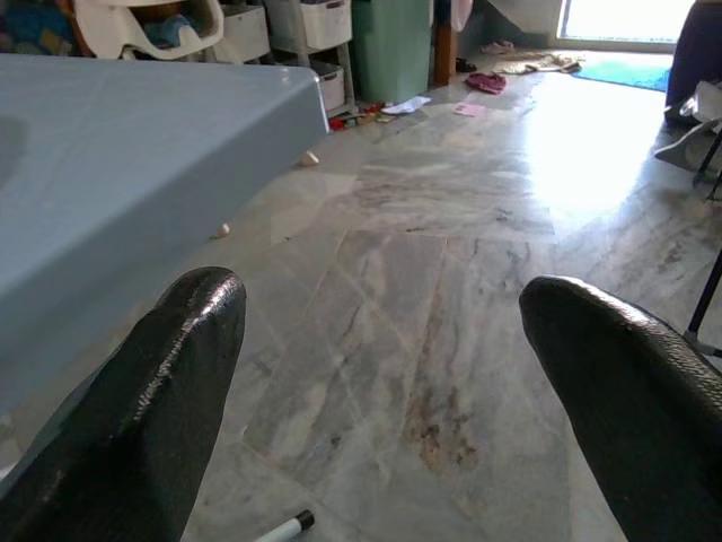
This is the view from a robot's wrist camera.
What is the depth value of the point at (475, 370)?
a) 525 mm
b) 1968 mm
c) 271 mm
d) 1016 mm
d)
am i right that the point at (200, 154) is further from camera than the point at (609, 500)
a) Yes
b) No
a)
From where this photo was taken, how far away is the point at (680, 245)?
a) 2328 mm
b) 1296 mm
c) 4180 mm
b)
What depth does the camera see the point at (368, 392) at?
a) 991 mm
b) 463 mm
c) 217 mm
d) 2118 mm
a)
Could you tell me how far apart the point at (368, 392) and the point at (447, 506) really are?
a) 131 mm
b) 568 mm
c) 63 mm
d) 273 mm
d)
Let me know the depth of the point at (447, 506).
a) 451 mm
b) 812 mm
b)
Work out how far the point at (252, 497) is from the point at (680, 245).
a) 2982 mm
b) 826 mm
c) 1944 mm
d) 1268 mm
d)
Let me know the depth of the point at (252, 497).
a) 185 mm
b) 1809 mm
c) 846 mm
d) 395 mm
c)
